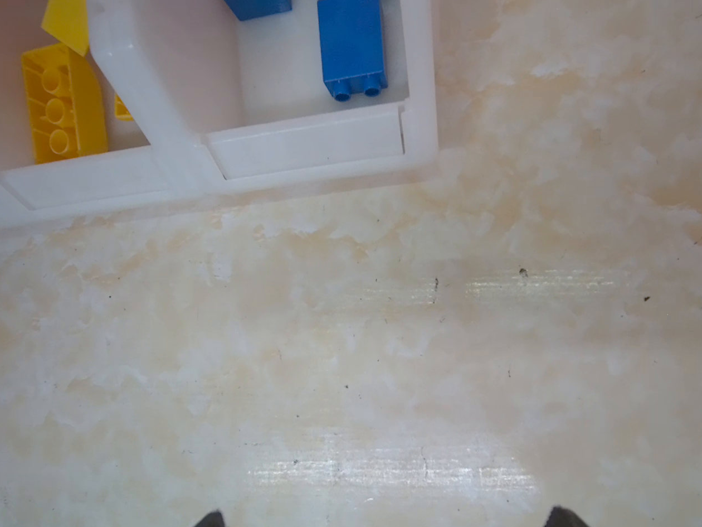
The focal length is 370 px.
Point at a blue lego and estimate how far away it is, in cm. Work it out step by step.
Location: (346, 74)
Endpoints: (321, 51), (382, 45)
Apparent size = sqrt((382 - 321)**2 + (51 - 45)**2) = 61 px
True size ~ 3.1 cm
Distance from the camera = focal length * true size / apparent size = 370 * 3.1 / 61 = 18.8 cm
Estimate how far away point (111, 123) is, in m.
0.23
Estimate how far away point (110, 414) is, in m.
0.25
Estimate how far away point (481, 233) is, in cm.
20.0
